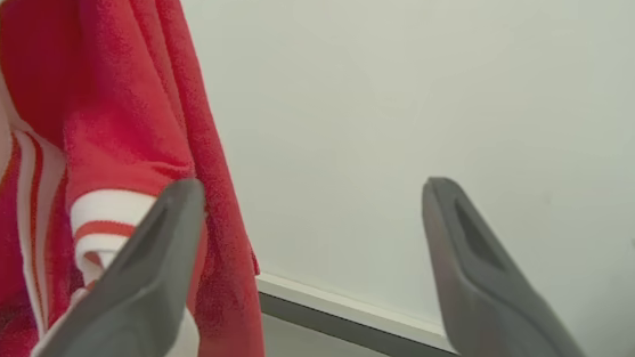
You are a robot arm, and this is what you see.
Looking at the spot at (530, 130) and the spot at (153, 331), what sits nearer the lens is the spot at (153, 331).
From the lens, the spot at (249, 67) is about 25.0 in away.
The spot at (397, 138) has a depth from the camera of 23.6 in.
